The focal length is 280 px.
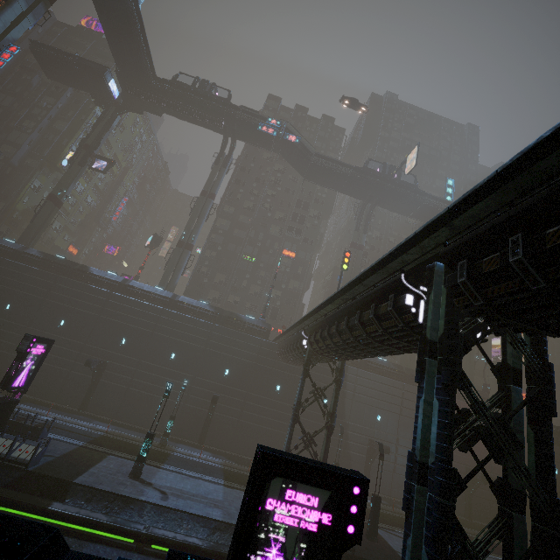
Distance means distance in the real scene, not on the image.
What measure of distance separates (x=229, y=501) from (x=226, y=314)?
19154 mm

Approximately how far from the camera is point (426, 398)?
7250 millimetres

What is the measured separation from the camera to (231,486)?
20.1m

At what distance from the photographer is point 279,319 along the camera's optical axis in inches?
1793

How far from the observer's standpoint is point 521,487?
6.39 meters

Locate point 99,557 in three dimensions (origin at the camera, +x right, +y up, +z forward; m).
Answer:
(-3.34, -5.14, 5.18)

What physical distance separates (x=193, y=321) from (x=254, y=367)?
864 centimetres

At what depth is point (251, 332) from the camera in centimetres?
3334

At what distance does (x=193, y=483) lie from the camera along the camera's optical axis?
18688 mm

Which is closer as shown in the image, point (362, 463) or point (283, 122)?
point (362, 463)

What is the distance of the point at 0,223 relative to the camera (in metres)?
43.0

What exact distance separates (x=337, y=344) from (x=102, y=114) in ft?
163

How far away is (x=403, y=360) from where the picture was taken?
39.7m

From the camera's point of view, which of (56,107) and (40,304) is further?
(56,107)

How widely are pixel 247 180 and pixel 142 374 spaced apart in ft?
119

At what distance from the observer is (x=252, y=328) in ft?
111

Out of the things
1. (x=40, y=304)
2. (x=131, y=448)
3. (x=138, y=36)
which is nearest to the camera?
(x=131, y=448)

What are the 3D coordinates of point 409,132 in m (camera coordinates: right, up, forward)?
(30.57, 34.92, 66.31)

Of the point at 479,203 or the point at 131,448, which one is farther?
the point at 131,448

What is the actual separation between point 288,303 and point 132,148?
5831 cm

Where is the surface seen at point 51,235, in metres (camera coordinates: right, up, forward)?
(-43.80, 8.46, 53.59)

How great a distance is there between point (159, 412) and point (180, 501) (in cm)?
1489

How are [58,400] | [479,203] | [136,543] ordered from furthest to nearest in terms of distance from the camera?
[58,400]
[136,543]
[479,203]
